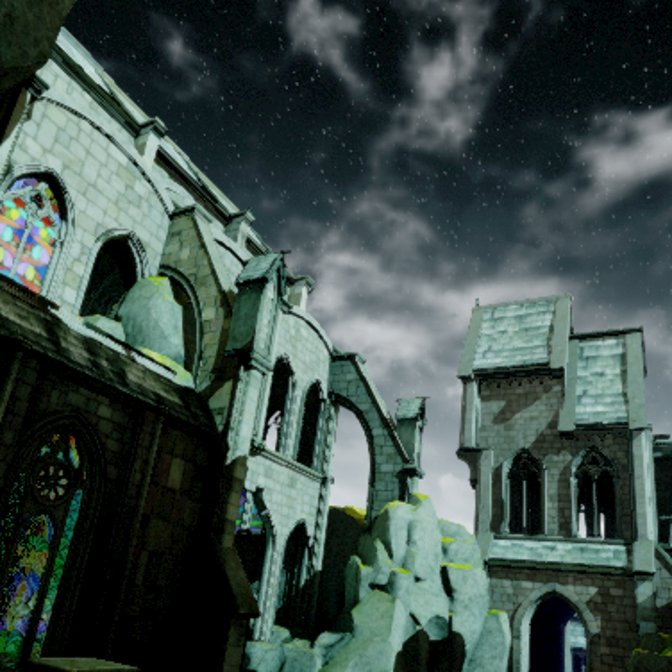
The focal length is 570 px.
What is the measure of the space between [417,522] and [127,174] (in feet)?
54.3

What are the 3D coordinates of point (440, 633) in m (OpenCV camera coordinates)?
(4.11, 11.75, 21.10)

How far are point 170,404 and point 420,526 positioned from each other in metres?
13.0

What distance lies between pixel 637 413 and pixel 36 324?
2489 cm

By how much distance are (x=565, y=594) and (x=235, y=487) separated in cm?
1711

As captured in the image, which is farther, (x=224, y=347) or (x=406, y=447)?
(x=406, y=447)

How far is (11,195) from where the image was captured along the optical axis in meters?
15.7

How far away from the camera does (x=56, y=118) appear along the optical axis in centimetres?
1704

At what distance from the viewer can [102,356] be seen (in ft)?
43.0

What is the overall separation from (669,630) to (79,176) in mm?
27056

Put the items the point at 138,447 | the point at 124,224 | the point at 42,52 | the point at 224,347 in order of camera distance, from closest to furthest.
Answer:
the point at 42,52, the point at 138,447, the point at 224,347, the point at 124,224

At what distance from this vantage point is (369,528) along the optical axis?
24.2 metres

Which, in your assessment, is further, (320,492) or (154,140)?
(320,492)

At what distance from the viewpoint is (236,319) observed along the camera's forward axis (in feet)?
54.0

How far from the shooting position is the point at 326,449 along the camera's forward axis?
27.1 meters

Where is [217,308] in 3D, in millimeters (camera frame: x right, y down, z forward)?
(-3532, -708, 17293)

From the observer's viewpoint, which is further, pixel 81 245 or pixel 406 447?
pixel 406 447

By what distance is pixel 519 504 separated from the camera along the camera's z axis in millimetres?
33079

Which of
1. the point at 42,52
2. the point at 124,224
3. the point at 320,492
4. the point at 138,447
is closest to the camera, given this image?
the point at 42,52

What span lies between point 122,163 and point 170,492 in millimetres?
10950

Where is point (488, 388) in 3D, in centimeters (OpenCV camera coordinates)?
(818, 298, 3042)

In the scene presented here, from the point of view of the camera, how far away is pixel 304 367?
1067 inches

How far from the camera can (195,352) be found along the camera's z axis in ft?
55.5
